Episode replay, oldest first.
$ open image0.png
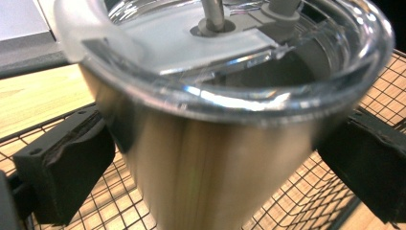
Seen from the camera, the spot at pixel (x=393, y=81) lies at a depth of 31.5cm.
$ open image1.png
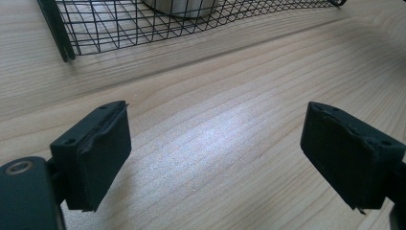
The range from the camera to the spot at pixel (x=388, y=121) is 18.7cm.
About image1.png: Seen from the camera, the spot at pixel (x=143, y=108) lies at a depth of 14.2cm.
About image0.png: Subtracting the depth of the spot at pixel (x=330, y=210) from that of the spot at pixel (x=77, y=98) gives 6.8cm.
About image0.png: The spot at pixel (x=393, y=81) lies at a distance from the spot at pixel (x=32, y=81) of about 51.8cm.
